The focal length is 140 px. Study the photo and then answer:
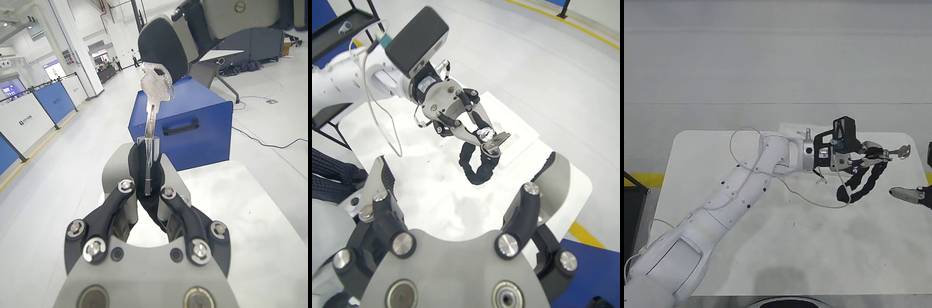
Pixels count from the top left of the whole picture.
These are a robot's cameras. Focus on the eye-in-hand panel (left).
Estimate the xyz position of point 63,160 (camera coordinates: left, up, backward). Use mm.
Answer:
(1545, -106, -2289)

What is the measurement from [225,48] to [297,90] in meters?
2.040

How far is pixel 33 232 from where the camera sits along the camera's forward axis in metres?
1.280

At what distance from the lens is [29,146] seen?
9.485ft

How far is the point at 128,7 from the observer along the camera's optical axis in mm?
5584

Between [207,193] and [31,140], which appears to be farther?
[31,140]

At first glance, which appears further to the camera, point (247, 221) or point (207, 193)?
point (207, 193)

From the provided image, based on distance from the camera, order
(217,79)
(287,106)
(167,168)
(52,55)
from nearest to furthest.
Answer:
1. (167,168)
2. (287,106)
3. (217,79)
4. (52,55)

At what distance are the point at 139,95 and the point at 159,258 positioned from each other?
1048 millimetres

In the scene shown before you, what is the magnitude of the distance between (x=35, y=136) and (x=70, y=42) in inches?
151.31

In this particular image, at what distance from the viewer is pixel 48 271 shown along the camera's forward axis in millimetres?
959

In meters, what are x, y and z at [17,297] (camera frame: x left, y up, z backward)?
(1.015, -1.072, -0.829)

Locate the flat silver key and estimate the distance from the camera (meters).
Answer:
[154,84], 0.112 meters

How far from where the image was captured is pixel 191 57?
0.460 feet

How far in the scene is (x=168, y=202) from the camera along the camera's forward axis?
0.083 meters

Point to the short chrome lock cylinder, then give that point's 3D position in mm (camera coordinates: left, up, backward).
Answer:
(148, 157), at (5, -3, -113)

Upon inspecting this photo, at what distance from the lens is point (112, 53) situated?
21.078 ft

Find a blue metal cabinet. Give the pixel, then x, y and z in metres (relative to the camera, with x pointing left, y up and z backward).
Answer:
(190, 122), at (-0.146, 0.122, -0.556)

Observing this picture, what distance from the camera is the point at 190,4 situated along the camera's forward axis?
0.114 meters

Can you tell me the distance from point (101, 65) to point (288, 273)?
8270 mm
